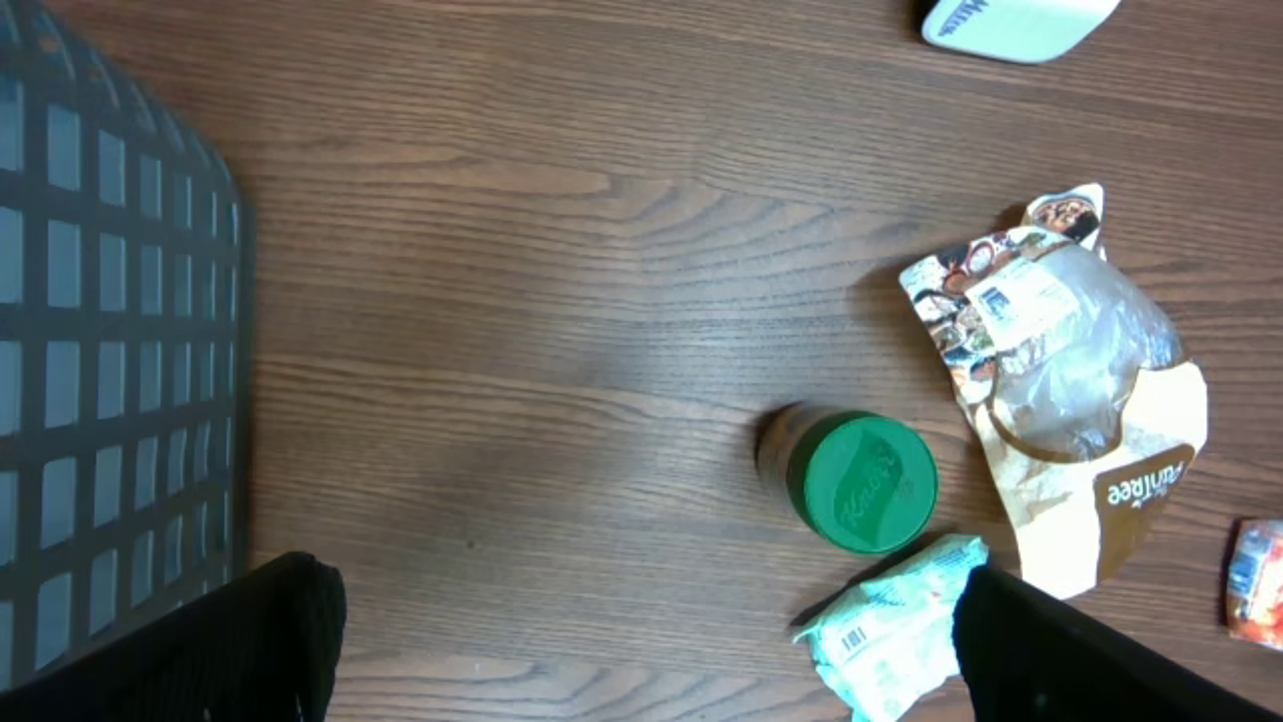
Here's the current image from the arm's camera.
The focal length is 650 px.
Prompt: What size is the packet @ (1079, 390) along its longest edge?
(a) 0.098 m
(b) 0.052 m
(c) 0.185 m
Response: (c)

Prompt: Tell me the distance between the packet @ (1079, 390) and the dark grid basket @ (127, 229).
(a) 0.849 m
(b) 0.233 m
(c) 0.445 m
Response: (c)

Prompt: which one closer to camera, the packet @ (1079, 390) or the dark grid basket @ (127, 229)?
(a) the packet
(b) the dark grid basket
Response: (b)

